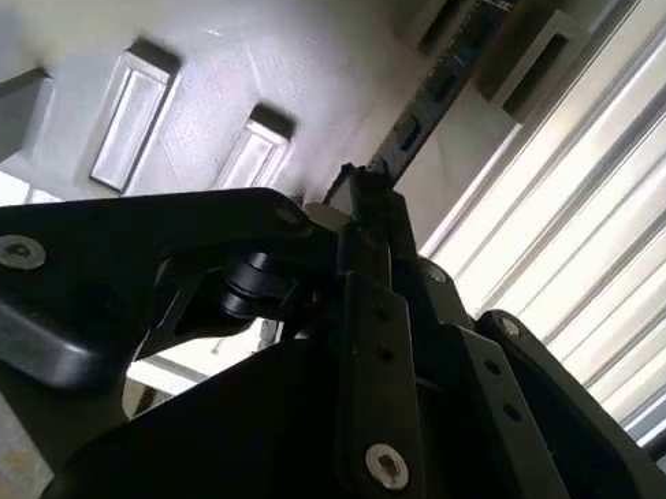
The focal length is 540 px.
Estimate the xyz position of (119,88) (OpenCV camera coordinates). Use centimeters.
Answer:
(-7.5, -5.7, 18.9)

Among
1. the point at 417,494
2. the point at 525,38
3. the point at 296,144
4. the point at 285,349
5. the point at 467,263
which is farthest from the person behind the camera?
the point at 467,263

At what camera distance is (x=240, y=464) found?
0.218ft

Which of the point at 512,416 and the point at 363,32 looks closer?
the point at 512,416

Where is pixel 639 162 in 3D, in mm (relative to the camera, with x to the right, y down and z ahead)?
(128, -36, 219)

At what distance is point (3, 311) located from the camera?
0.07 m

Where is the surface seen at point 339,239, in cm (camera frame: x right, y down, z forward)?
(0.2, -0.2, 11.4)

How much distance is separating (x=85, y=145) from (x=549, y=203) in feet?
0.62

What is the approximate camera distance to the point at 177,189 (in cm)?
21.7

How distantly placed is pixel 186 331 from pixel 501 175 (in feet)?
0.53

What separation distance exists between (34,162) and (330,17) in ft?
0.42

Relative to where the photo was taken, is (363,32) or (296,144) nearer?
(363,32)

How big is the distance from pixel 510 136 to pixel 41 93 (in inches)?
7.06

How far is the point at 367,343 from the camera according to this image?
0.268ft

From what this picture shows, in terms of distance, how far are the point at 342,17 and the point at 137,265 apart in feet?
0.45

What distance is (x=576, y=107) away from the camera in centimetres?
20.8

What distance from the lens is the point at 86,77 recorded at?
0.640ft

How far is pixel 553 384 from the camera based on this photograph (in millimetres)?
99

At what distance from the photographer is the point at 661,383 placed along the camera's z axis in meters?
0.28

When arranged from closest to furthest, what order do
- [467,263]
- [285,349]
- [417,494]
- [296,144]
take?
[417,494] < [285,349] < [296,144] < [467,263]

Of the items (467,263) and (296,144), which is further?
(467,263)

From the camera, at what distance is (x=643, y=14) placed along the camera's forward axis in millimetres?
189

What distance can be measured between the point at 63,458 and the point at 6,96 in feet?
0.50
